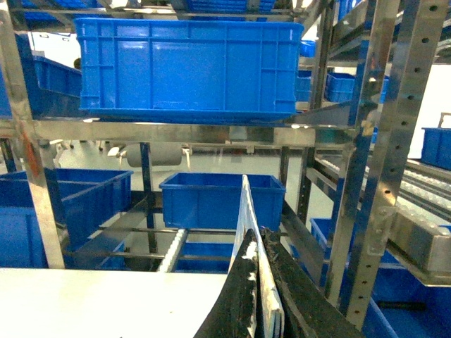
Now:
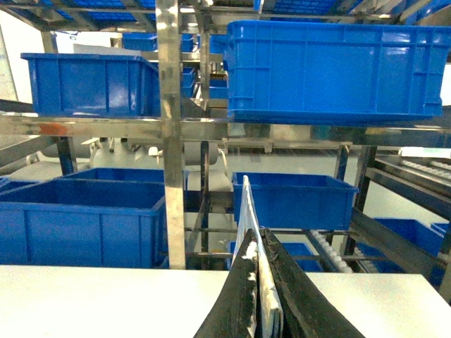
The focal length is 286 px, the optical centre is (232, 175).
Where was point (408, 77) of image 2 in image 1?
[257, 74]
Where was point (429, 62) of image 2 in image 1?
[276, 58]
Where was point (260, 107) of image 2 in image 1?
[108, 105]
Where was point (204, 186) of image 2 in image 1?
[148, 187]
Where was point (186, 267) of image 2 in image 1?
[66, 265]
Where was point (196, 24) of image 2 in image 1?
hidden
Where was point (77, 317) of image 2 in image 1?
out of view
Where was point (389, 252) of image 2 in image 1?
[306, 253]
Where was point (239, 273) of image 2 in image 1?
on the gripper
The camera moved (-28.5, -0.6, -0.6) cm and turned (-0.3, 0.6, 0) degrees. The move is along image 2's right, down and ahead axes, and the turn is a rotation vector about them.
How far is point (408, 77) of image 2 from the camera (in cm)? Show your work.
Same point in image 1: (257, 74)
Lens distortion: small
Without the rotation = (257, 74) rotated by (0.3, -0.6, 0) degrees = (254, 72)
Parallax in x = 254 - 408 = -154 px
Pixels from centre = 254 - 232 = 22 px
Depth = (focal length · move right - pixels from centre · move ahead) / parallax = (286 · (-28.5) - 22 · (-0.6)) / (-154) = (-8151 - (-13.2)) / (-154) = -8137.8 / (-154) = 52.8 cm
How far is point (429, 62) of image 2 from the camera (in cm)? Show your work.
Same point in image 1: (276, 58)
Lens distortion: small
Without the rotation = (276, 58) rotated by (0.3, -0.6, 0) degrees = (273, 56)
Parallax in x = 273 - 429 = -156 px
Pixels from centre = 273 - 232 = 41 px
Depth = (focal length · move right - pixels from centre · move ahead) / parallax = (286 · (-28.5) - 41 · (-0.6)) / (-156) = (-8151 - (-24.6)) / (-156) = -8126.4 / (-156) = 52.1 cm
